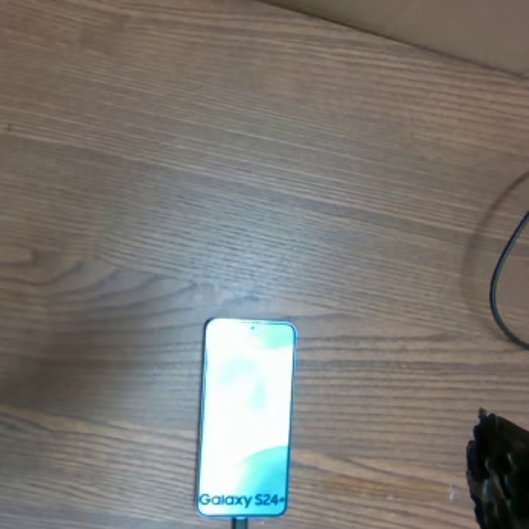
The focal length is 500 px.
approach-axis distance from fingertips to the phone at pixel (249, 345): 10 in
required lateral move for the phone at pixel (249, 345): right
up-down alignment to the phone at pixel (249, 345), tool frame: down: 6 in
